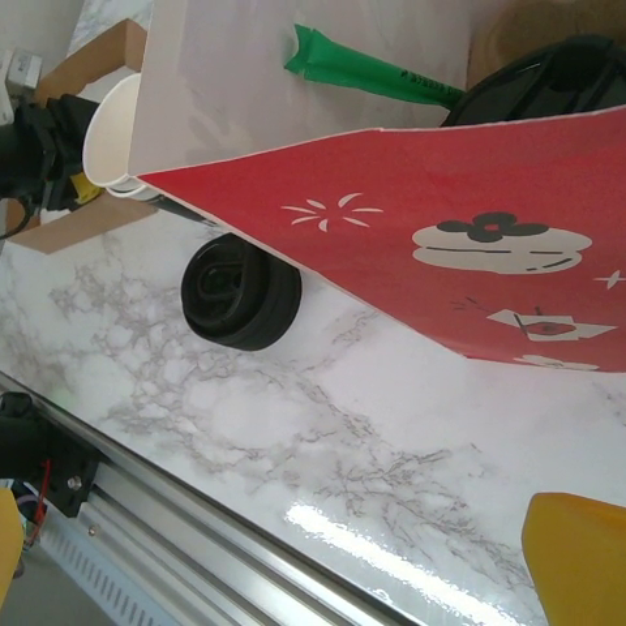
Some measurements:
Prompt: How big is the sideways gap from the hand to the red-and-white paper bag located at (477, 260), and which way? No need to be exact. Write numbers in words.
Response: Five centimetres right

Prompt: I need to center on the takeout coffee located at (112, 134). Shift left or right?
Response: Left

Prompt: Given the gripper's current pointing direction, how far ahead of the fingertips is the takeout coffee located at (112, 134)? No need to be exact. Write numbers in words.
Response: Thirty-three centimetres

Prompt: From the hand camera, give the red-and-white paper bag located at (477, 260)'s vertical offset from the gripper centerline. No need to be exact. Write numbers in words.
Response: Three centimetres up

